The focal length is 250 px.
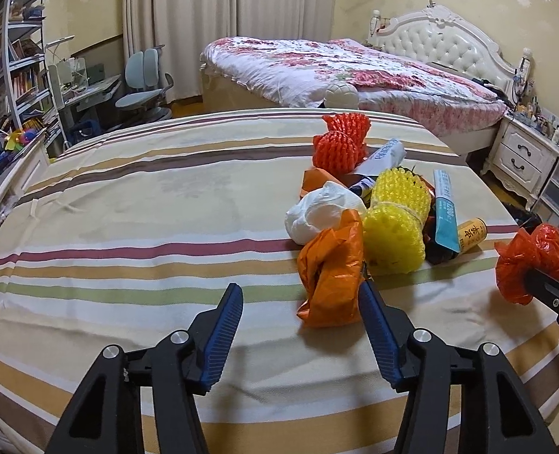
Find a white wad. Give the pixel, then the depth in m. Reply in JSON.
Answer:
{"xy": [323, 217], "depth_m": 0.157}

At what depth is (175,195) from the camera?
0.230 metres

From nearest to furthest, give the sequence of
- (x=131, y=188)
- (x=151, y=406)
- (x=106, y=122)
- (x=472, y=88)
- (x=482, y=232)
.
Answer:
1. (x=151, y=406)
2. (x=482, y=232)
3. (x=131, y=188)
4. (x=472, y=88)
5. (x=106, y=122)

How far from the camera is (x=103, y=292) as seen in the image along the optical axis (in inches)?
5.88

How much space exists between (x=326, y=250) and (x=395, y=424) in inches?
4.21

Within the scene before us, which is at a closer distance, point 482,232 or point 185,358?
point 185,358

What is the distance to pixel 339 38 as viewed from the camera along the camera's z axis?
256.2 centimetres

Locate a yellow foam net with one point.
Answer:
(398, 223)

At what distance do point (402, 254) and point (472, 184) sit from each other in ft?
0.732

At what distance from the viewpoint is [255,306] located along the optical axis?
0.148 meters

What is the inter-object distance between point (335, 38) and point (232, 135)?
333.7cm

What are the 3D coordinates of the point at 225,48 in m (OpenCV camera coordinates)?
(-0.398, -1.223, 1.363)

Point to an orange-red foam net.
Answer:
[341, 142]

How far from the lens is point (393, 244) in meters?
0.134

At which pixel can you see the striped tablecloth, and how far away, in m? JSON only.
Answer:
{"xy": [134, 217], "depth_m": 0.208}

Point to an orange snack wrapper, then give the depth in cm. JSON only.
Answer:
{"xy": [331, 278], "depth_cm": 12.2}

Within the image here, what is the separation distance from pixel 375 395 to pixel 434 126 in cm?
107.8

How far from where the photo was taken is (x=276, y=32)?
223.7 cm

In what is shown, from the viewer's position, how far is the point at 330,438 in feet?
0.295

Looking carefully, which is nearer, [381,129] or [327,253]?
[327,253]

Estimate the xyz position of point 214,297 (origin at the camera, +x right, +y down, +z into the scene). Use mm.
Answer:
(-42, 45, 152)

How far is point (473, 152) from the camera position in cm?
150.5

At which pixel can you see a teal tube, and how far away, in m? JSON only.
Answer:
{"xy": [445, 207], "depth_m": 0.166}
